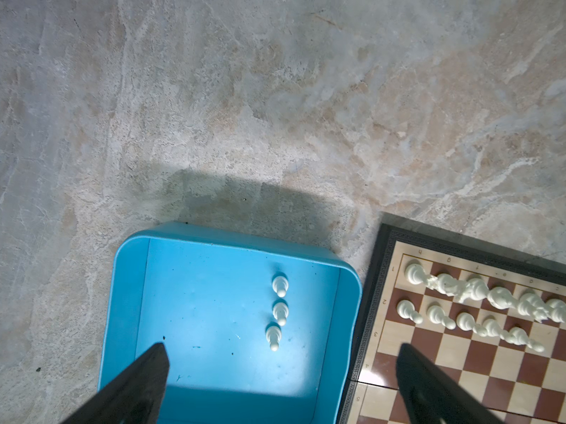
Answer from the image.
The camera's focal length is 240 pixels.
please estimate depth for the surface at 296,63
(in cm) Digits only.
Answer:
22.5
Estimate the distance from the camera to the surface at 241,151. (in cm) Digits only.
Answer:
22.6
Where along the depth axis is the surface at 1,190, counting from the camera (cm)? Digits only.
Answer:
21.1
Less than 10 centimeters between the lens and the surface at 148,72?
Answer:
Nope
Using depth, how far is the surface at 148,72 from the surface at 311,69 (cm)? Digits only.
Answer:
14.7
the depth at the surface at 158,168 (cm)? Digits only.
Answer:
22.1
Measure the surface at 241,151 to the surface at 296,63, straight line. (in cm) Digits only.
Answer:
9.2
